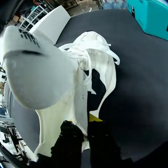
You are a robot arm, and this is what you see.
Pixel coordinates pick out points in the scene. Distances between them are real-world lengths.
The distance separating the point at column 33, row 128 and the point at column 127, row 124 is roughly 39 cm.
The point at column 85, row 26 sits 27 cm from the camera.
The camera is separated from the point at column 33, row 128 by 25 cm.
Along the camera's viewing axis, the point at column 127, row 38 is 18 cm out.
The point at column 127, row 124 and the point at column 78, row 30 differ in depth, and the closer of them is the point at column 127, row 124.
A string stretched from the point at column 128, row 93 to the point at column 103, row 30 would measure 24 cm.
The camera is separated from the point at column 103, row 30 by 22 cm.
